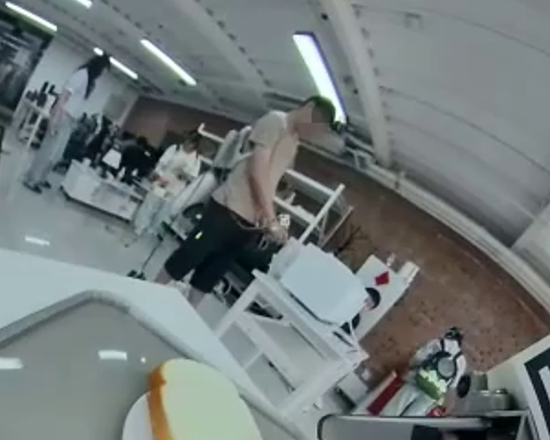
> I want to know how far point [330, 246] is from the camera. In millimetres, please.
3977 millimetres
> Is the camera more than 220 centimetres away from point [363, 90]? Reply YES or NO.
YES
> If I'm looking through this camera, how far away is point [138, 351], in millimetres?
235 millimetres
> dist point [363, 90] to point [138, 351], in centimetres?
332.7 centimetres
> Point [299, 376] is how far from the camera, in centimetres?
111.1 centimetres
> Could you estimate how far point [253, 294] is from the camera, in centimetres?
132.8 centimetres
